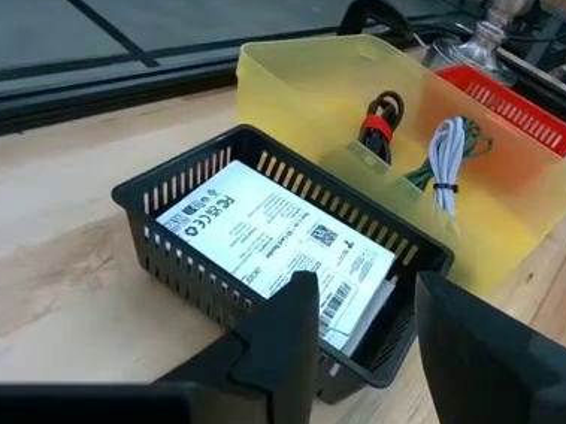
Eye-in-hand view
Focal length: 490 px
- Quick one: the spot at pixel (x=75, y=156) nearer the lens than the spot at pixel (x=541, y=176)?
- yes
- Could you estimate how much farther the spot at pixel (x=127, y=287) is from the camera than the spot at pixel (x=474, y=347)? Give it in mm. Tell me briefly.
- Looks like 191 millimeters.
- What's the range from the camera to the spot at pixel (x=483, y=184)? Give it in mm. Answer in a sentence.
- It's roughly 437 millimeters from the lens.
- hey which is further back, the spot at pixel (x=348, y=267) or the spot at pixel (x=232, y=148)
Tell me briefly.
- Probably the spot at pixel (x=232, y=148).
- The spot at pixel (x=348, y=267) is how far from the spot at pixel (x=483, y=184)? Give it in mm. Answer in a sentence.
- I'd say 238 millimeters.
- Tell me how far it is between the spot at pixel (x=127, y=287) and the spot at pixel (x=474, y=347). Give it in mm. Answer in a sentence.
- It's about 221 millimeters.
